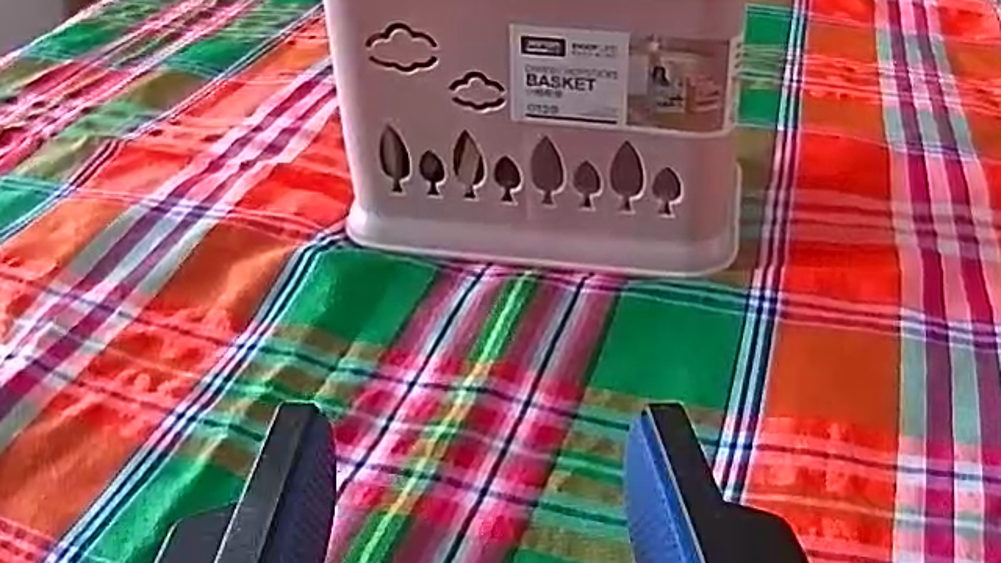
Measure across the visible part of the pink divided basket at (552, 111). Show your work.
Actual span ≈ 13.7 cm
Opposite edges: (330, 35), (739, 56)
Apparent span = sqrt((739 - 330)^2 + (56 - 35)^2) = 410 px
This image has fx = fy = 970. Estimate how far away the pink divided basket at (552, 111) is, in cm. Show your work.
Distance from the camera = focal length * actual span / apparent span = 970 * 13.7 / 410 = 32.4 cm
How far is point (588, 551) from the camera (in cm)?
22.9
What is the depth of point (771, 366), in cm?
28.3
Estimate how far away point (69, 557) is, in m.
0.230
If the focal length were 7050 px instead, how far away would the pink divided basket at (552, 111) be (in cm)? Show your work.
Distance from the camera = focal length * actual span / apparent span = 7050 * 13.7 / 410 = 235.6 cm
